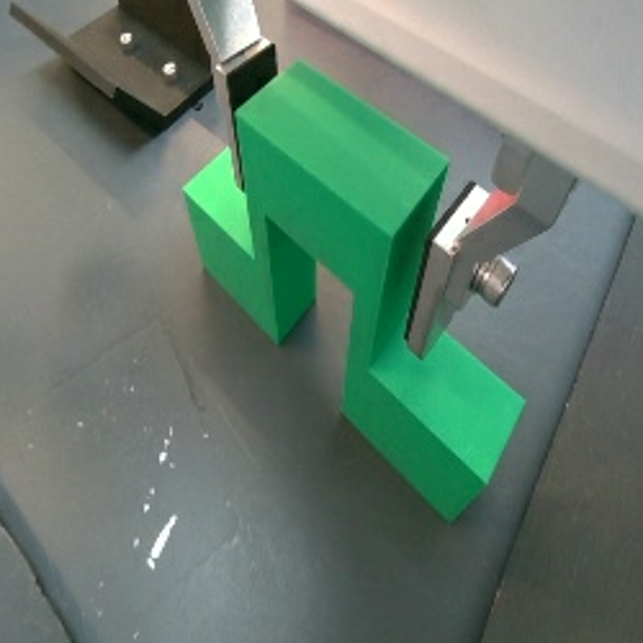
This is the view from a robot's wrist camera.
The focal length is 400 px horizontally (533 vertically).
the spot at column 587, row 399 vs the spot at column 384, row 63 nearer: the spot at column 587, row 399
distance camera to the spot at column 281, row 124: 12.4 cm
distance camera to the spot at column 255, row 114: 12.6 cm
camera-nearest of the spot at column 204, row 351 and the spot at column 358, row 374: the spot at column 358, row 374
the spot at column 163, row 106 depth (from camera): 27.5 cm
